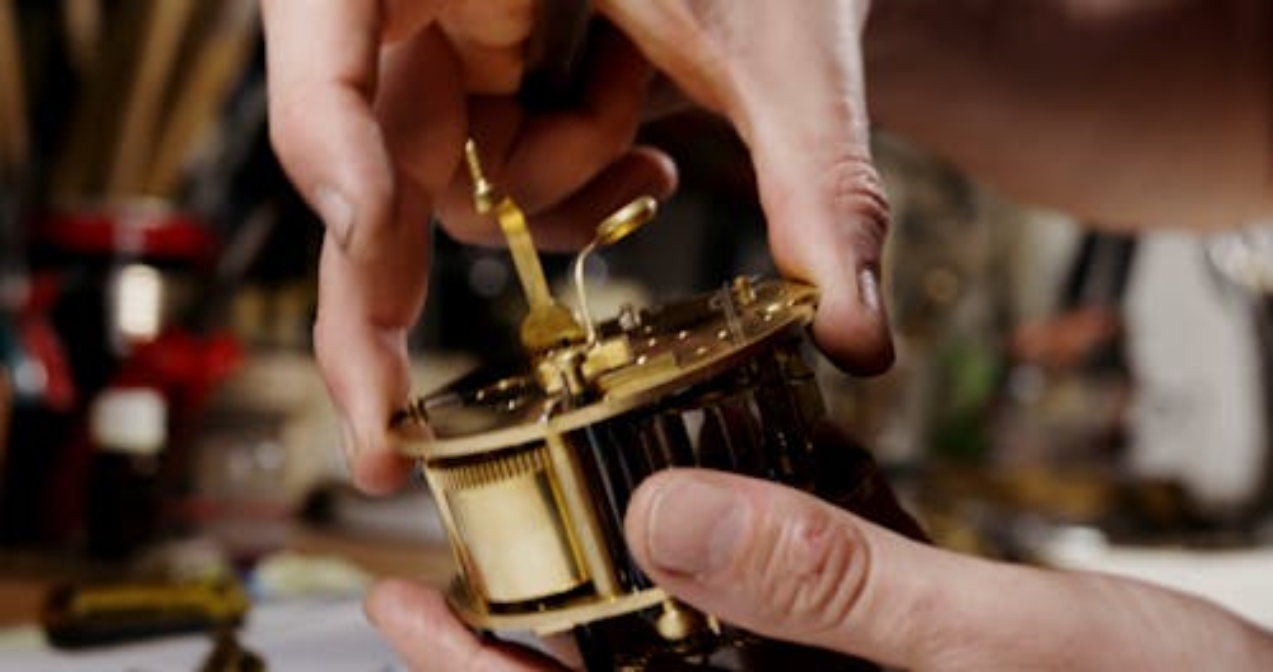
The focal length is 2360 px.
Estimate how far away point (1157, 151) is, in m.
1.494
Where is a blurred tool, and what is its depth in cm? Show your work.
Location: (141, 612)
Opposite edges: (42, 619), (248, 602)
Span in pixels = sqrt((248 - 42)^2 + (619 - 602)^2) = 207 px
Actual span ≈ 9.5 cm
Depth = focal length * actual span / span in pixels = 2360 * 9.5 / 207 = 108.3 cm
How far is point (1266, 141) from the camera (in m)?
1.549
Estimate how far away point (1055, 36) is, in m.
1.368
